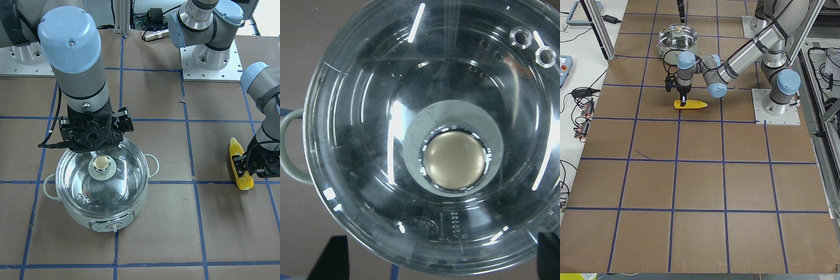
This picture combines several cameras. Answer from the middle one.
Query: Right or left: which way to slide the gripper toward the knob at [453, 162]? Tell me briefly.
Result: Pretty sure it's right.
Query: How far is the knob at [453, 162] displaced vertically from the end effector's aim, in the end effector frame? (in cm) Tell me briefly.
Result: Looks like 3 cm up.
